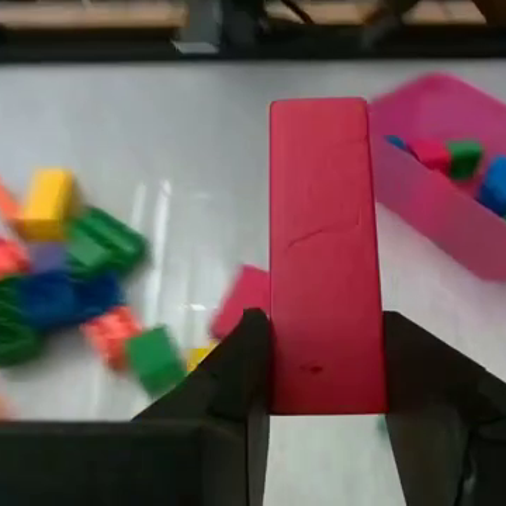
(1) I'm about to grab the long red block. How wide is it?
Solution: ~24 millimetres
(2) The long red block length?
Solution: ~74 millimetres
(3) I'd like the distance from the camera to the long red block.
Solution: ~103 millimetres
